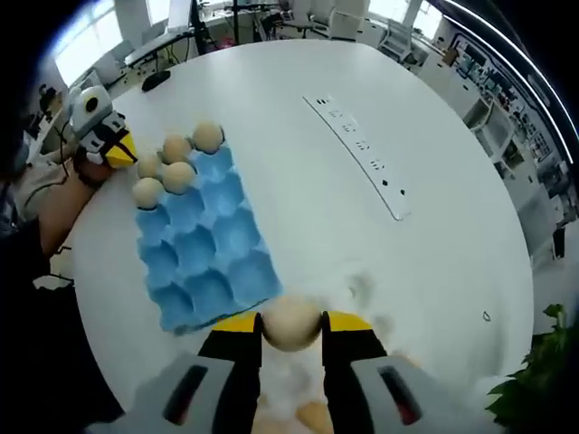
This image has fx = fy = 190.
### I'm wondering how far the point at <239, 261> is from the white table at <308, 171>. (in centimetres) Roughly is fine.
Roughly 15 cm.

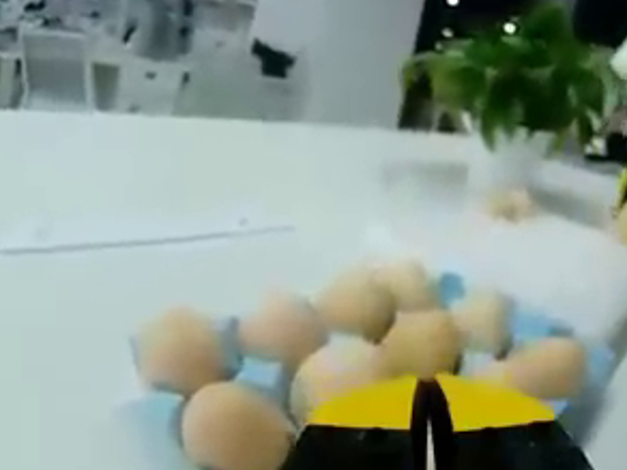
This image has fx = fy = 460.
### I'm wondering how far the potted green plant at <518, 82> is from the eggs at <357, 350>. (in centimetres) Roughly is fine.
Roughly 62 cm.

